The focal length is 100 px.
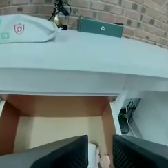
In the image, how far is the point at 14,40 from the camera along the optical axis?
6.86 inches

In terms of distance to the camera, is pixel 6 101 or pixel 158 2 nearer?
pixel 6 101

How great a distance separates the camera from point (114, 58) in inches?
6.22

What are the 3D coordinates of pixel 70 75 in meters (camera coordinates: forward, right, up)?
(0.200, -0.026, 0.017)

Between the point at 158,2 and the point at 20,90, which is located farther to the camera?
the point at 158,2

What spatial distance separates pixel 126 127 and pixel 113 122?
77.8 cm

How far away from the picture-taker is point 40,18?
18.1cm

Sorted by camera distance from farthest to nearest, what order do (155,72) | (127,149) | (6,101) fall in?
(6,101)
(155,72)
(127,149)

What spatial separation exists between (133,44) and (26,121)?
50.3cm

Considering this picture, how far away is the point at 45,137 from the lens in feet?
0.97

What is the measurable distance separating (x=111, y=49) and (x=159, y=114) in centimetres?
69.5

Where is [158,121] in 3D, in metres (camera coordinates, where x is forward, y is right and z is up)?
(0.621, 0.544, -0.281)

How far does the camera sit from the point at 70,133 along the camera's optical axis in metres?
0.31

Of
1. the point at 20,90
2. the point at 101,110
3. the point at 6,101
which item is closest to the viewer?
the point at 20,90

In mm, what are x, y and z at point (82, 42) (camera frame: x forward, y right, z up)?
(238, -4, 97)

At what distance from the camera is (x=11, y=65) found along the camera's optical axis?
0.12 m

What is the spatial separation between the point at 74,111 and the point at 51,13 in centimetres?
63.3

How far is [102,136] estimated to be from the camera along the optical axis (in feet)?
1.00

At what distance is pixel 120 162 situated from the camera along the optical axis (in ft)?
0.26

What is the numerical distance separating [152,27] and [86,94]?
85.9 centimetres

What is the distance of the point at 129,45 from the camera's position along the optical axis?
32.9cm

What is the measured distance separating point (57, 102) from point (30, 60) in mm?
172

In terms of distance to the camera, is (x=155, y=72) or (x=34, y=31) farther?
(x=34, y=31)
